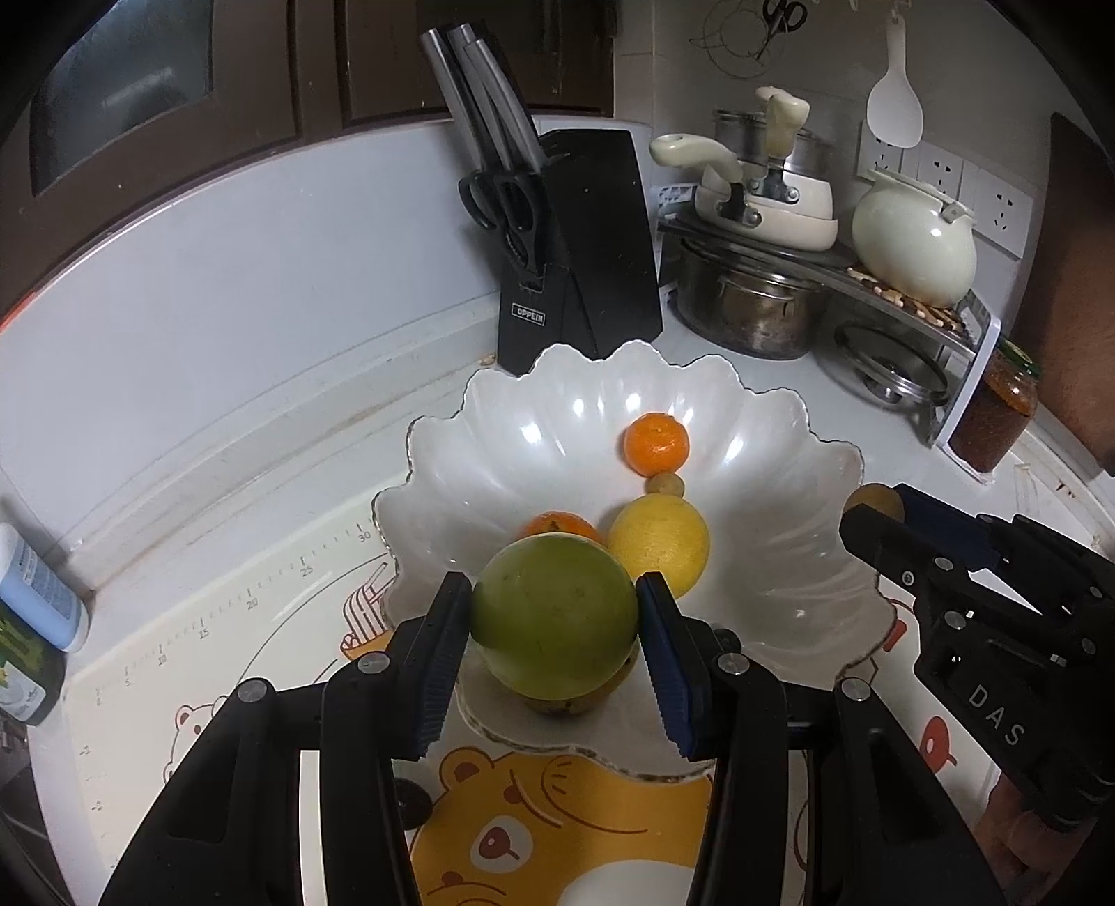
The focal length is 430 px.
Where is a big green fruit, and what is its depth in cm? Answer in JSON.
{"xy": [555, 611], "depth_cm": 9.8}
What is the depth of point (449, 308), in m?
0.393
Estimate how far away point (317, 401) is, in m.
0.333
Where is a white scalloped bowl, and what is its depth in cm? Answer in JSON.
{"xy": [528, 444], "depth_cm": 30.1}
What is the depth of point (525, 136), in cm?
21.9
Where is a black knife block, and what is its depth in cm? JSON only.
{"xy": [594, 300], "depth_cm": 34.6}
